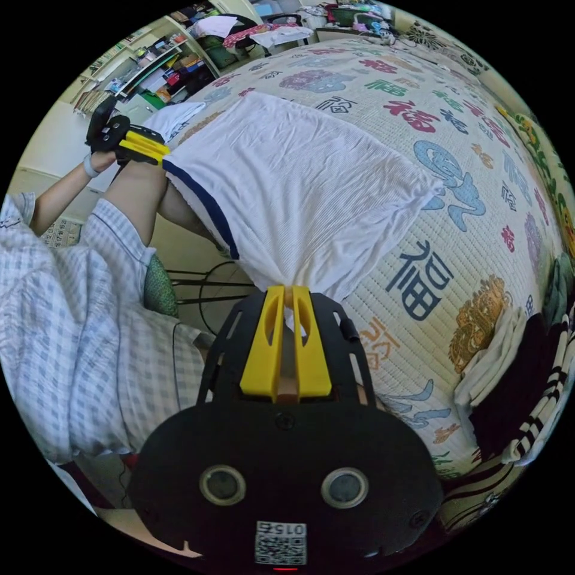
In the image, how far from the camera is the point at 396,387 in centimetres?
16.6

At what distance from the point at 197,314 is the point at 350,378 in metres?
0.869

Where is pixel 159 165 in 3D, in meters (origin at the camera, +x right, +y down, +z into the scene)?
(-0.314, -0.306, 0.266)

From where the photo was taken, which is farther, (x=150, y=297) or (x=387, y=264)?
(x=150, y=297)

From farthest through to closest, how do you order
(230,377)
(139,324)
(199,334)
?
(199,334) → (139,324) → (230,377)

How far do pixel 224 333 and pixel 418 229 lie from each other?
8.76 inches

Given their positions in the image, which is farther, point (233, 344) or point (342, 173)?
point (342, 173)

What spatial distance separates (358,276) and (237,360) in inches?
6.08

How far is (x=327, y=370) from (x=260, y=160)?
27.8 centimetres

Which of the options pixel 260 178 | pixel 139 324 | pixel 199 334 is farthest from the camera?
pixel 199 334

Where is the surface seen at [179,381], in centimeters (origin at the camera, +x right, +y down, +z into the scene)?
(-12.4, 10.1, 15.2)

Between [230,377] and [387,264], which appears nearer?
[230,377]

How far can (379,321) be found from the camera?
6.72 inches

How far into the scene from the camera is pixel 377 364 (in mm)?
176

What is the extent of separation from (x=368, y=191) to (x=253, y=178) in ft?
0.521

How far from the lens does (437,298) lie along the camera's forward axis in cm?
15.0

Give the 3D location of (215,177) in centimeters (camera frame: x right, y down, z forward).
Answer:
(-11.9, -18.7, 22.5)

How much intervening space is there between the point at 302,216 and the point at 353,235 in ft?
0.213

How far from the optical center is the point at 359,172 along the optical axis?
0.174 m

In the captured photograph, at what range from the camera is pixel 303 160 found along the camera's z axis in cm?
19.2

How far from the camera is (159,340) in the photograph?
0.176m

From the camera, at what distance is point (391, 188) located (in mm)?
164

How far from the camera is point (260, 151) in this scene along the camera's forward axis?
0.208 meters
